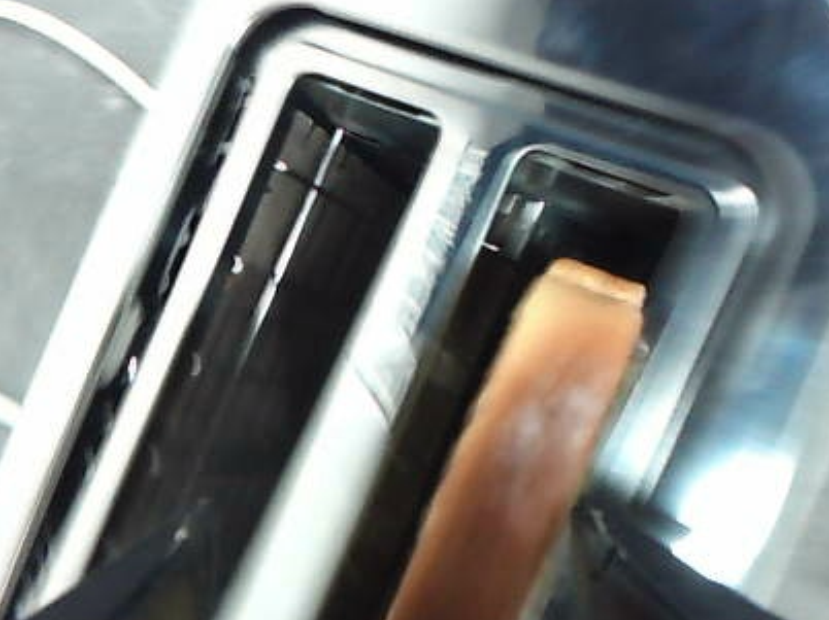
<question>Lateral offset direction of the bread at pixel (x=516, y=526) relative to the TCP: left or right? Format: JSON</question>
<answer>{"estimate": "right"}</answer>
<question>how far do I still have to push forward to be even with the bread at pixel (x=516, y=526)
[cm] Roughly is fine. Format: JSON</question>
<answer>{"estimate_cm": 2}</answer>
